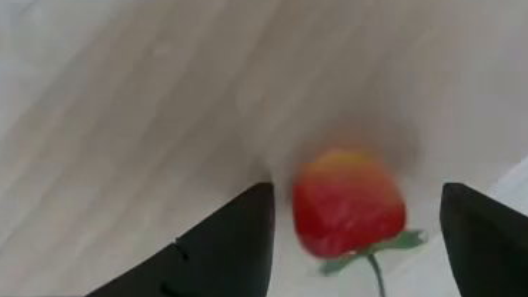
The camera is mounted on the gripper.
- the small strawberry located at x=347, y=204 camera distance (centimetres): 10.6
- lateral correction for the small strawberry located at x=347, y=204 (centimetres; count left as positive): 0.4
